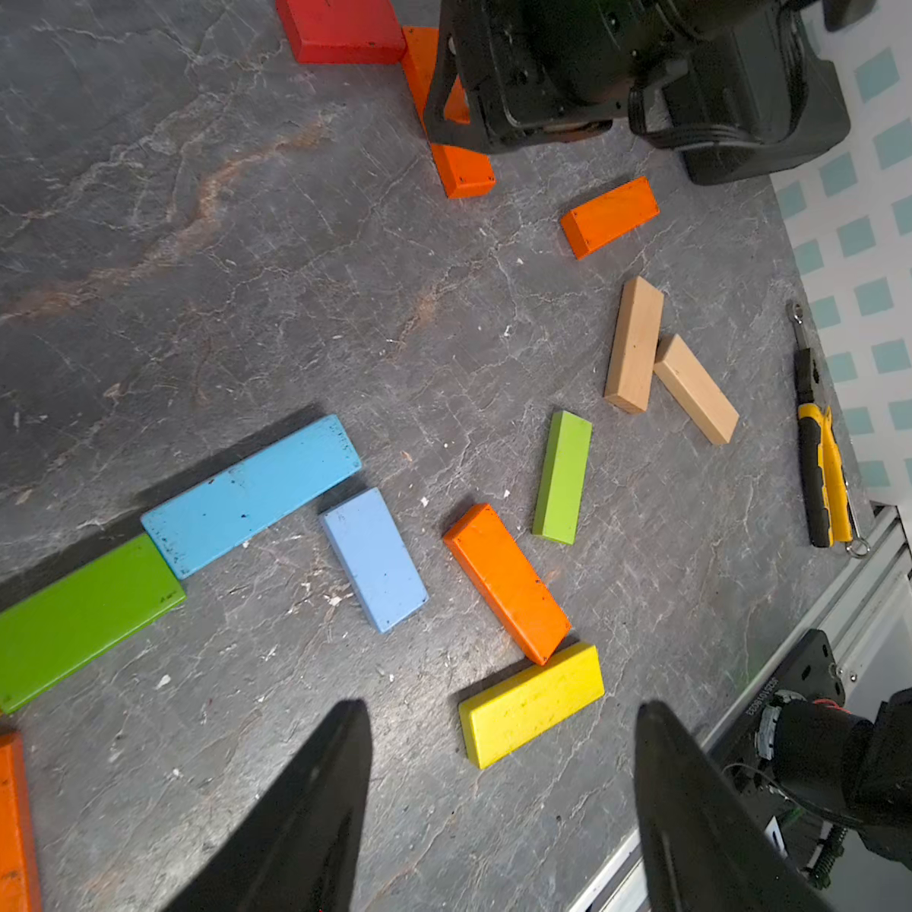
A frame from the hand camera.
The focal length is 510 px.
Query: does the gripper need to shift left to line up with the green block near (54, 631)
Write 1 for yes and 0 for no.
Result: 1
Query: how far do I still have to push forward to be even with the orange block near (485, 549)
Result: 16.0 centimetres forward.
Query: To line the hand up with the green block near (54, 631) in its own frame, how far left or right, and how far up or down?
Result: Go 15.7 centimetres left and 4.9 centimetres down.
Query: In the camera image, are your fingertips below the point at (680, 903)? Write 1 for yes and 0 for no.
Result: 0.
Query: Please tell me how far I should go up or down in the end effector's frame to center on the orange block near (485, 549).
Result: It's 8.5 centimetres down.
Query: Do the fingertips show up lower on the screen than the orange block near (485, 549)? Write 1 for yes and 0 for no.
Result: 1.
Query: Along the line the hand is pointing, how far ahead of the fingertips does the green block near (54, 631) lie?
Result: 7.0 centimetres in the pointing direction.
